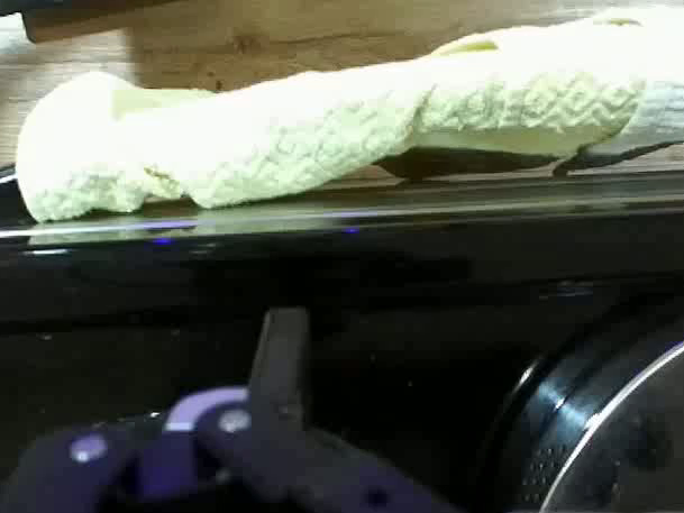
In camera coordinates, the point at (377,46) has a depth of 49.1 inches.
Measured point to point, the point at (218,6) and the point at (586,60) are 38.0 inches apart.
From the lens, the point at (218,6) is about 47.6 inches away.
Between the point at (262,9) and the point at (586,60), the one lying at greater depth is the point at (262,9).
